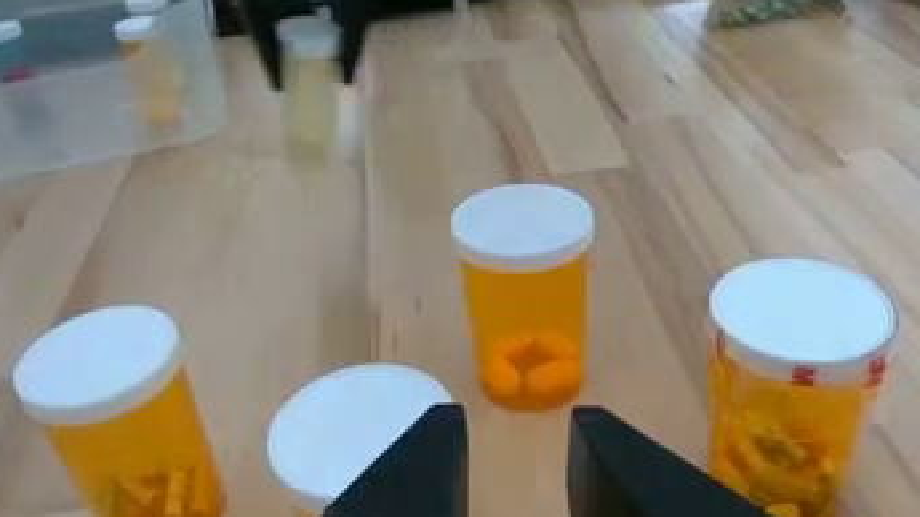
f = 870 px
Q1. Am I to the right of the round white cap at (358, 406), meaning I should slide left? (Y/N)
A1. Y.

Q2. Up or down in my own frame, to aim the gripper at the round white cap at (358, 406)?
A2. Down.

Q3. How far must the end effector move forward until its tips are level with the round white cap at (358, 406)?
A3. Approximately 8.7 centimeters.

